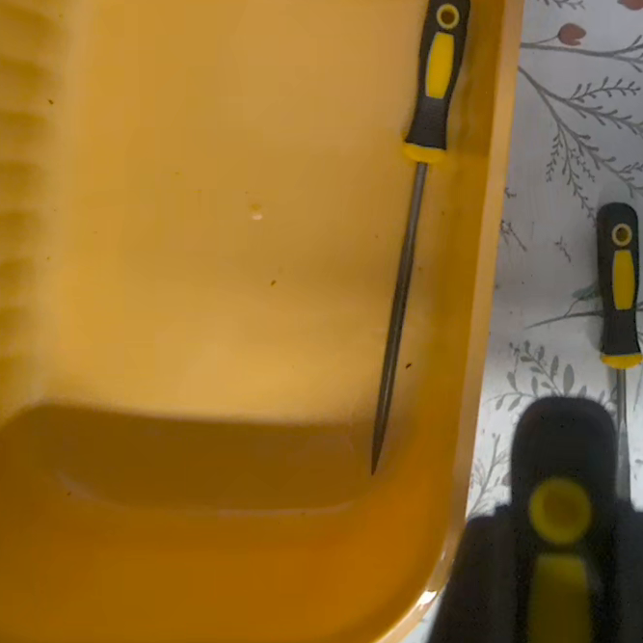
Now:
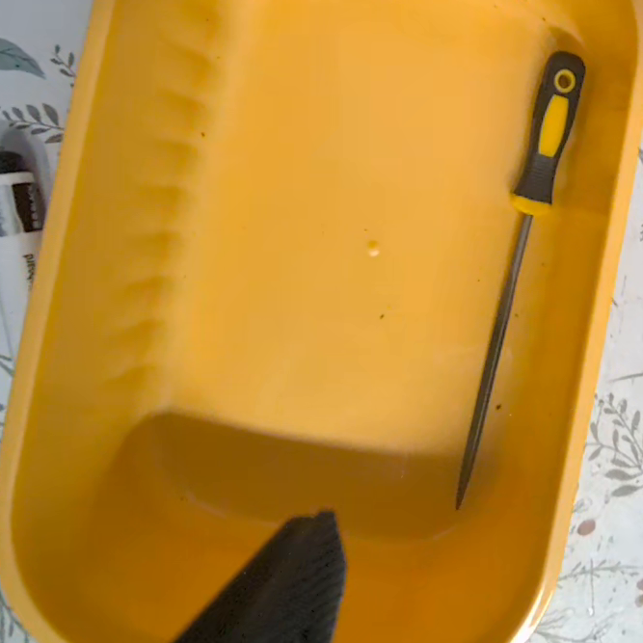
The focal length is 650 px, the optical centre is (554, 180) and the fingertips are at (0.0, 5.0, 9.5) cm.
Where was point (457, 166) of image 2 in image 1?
[343, 116]
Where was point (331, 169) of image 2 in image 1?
[202, 130]
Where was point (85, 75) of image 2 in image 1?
out of view
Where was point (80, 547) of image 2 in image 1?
out of view
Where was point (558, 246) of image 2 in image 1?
[457, 193]
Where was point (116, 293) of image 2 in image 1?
out of view
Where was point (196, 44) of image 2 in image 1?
[28, 2]
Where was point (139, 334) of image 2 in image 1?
out of view
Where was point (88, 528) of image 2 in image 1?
out of view
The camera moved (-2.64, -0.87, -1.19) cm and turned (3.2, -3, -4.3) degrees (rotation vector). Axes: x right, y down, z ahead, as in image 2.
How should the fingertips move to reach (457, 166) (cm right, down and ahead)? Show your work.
In image 1: (343, 116)
Lens distortion: small
Without the rotation = (343, 116) rotated by (-3.2, 3, 4.3) degrees = (385, 139)
Shift in x = 385 - 457 = -72 px
Pixels from centre = 385 - 554 = -169 px
Depth = (focal length × move right - pixels from centre × move ahead) / shift = (650 × (-2.64) - (-169) × (-1.19)) / (-72) = (-1716 - 201.11) / (-72) = -1917.11 / (-72) = 26.6 cm
Right of the camera = (x - centre x) × depth / focal length = (457 - 554) × 26.6 / 650 = -4.0 cm
Down from the camera = (y - centre y) × depth / focal length = (166 - 180) × 26.6 / 650 = -0.6 cm
From the fingertips = (right, down, depth) - fingertips = (-4.0, -0.6, 26.6) - (0.0, 5.0, 9.5) = (-4.0, -5.6, 17.1) cm
If I closed now, would that point be between the fingertips? no
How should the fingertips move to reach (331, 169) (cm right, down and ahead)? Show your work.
In image 1: (202, 130)
Lens distortion: small
Without the rotation = (202, 130) rotated by (-3.2, 3, 4.3) degrees = (249, 143)
Shift in x = 249 - 331 = -82 px
Pixels from centre = 249 - 554 = -305 px
Depth = (focal length × move right - pixels from centre × move ahead) / shift = (650 × (-2.64) - (-305) × (-1.19)) / (-82) = (-1716 - 362.95) / (-82) = -2078.95 / (-82) = 25.4 cm
Right of the camera = (x - centre x) × depth / focal length = (331 - 554) × 25.4 / 650 = -8.7 cm
Down from the camera = (y - centre y) × depth / focal length = (169 - 180) × 25.4 / 650 = -0.4 cm
From the fingertips = (right, down, depth) - fingertips = (-8.7, -0.4, 25.4) - (0.0, 5.0, 9.5) = (-8.7, -5.4, 15.9) cm
If I closed now, would that point be between the fingertips? no
